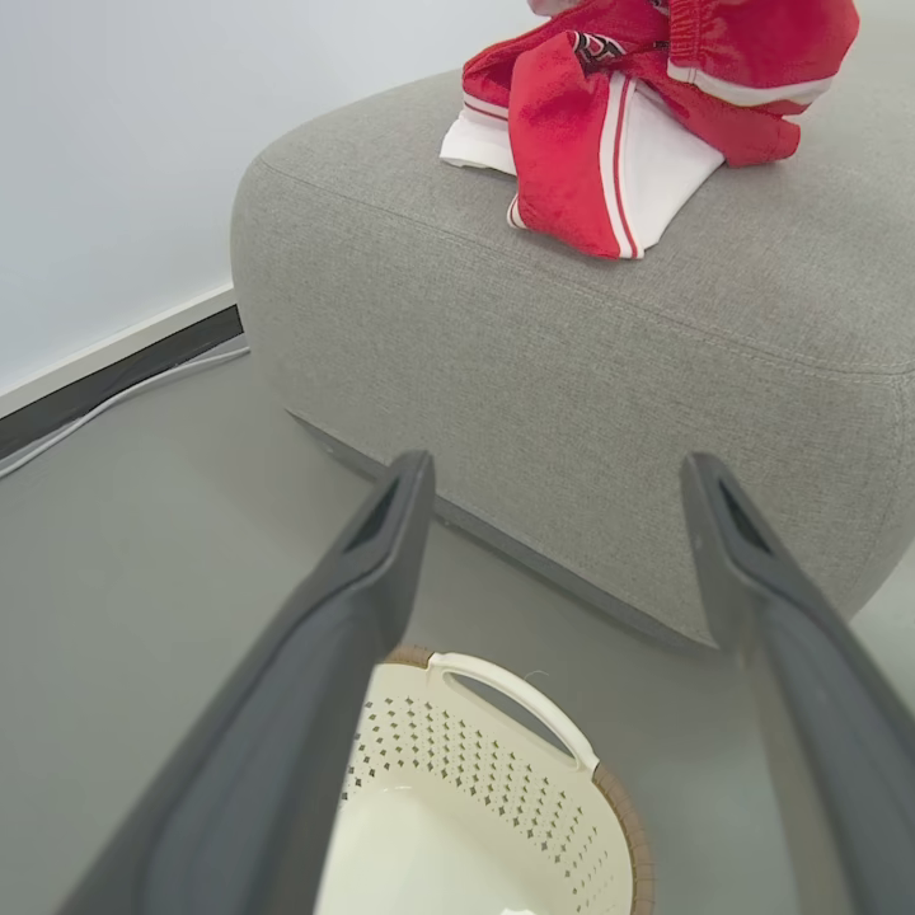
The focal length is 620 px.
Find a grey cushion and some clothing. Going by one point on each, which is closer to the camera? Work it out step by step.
Grey cushion: at (765, 347), depth ≈ 32.2 cm
Clothing: at (641, 93), depth ≈ 38.6 cm
Comparison: 32.2 < 38.6
Answer: grey cushion
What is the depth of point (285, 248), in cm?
44.6
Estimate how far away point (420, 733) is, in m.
0.41
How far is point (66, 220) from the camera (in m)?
0.58
